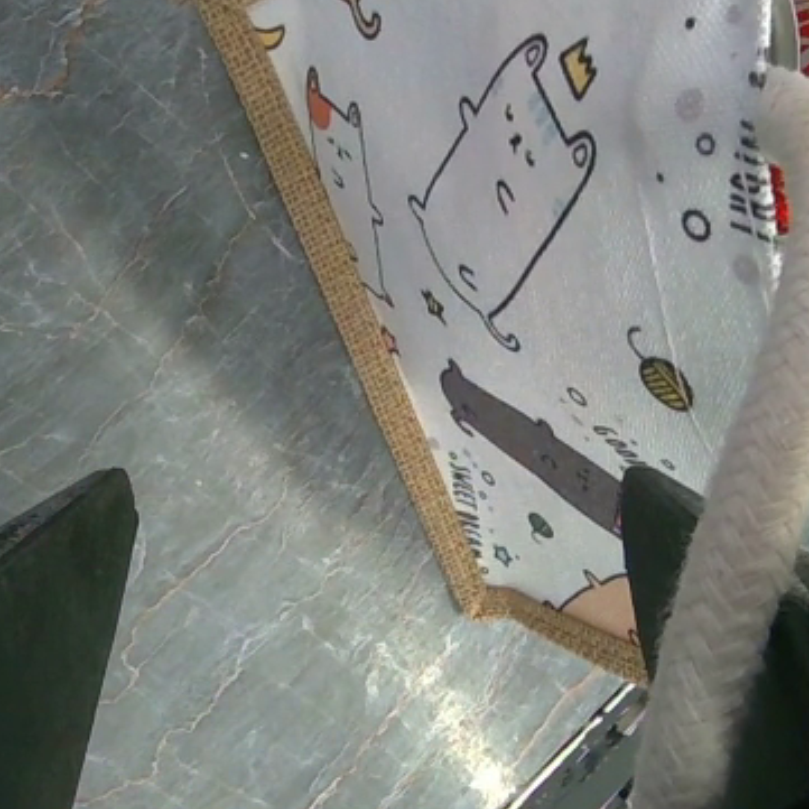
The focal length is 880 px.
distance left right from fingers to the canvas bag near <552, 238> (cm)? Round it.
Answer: right by 3
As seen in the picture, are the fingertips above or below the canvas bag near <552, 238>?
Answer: below
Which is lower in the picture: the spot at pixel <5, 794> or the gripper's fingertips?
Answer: the spot at pixel <5, 794>
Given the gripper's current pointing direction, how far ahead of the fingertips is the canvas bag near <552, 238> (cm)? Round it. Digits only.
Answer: 4
